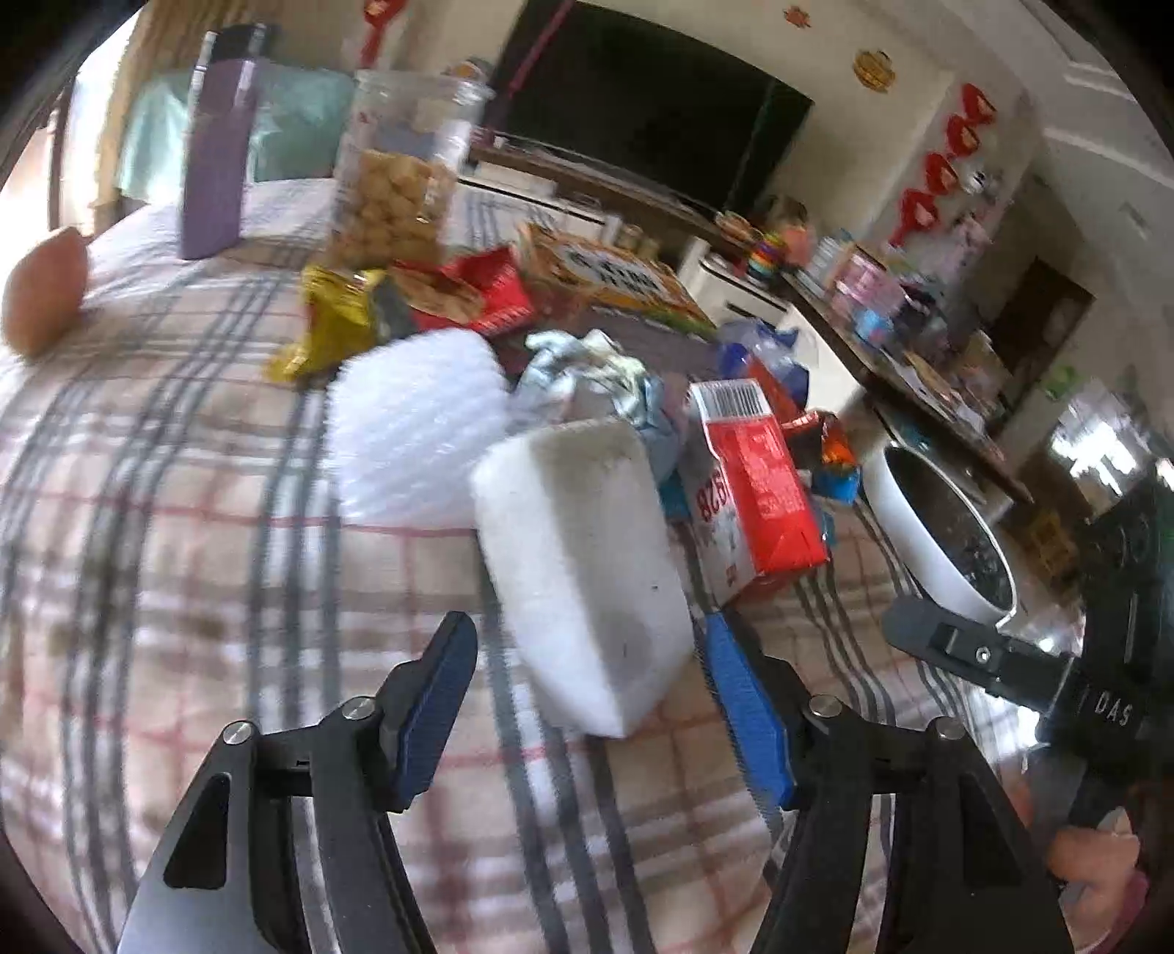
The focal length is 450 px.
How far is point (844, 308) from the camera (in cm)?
110.8
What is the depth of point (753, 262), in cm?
150.4
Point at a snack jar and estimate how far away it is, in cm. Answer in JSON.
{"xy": [405, 144], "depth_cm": 20.8}
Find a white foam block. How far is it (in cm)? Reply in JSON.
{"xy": [572, 531], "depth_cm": 10.9}
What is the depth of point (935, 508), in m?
0.386
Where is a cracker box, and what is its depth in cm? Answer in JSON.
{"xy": [756, 528], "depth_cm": 15.7}
